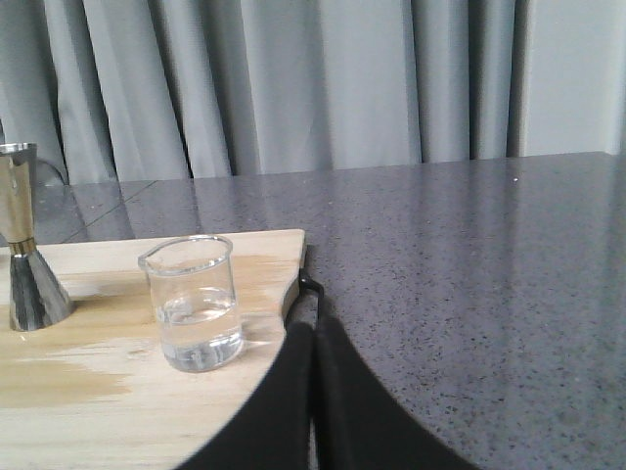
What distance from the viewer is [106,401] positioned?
0.24 metres

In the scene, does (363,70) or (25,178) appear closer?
(25,178)

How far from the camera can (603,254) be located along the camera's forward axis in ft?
1.28

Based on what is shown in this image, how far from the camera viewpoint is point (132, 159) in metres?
0.76

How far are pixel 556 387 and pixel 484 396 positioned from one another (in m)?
0.04

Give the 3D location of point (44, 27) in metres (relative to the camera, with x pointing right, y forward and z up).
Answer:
(-0.418, 0.741, 0.302)

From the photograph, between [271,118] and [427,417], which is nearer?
[427,417]

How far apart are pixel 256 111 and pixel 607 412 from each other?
599 millimetres

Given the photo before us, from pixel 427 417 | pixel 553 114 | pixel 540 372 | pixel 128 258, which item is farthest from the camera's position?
pixel 553 114

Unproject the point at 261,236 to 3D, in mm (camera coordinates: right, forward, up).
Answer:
(-51, 443, -11)

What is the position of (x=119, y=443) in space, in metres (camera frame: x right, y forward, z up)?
(-0.086, 0.212, -0.096)

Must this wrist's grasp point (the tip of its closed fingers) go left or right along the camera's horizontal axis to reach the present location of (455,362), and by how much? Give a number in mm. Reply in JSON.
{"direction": "right", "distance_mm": 78}

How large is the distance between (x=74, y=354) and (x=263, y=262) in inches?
5.91

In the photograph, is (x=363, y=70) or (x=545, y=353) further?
(x=363, y=70)

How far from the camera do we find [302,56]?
0.70 metres

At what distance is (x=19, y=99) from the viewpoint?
2.386 feet

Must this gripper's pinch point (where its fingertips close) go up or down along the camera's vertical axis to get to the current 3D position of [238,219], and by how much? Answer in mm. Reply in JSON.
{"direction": "up", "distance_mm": 38}

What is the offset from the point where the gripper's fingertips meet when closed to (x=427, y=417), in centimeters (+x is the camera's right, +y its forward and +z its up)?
(5.3, 11.8, -6.2)

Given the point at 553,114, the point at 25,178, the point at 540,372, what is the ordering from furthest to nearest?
the point at 553,114 → the point at 25,178 → the point at 540,372

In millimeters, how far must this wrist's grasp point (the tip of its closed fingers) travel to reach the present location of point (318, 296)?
226

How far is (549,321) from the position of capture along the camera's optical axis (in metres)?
0.30

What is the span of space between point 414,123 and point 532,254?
355mm

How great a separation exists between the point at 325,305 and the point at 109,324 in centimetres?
14.5

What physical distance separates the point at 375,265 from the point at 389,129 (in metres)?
0.36

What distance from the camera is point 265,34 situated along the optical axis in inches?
26.88

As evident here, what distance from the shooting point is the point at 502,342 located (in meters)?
0.29

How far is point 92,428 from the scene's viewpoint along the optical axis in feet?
0.73
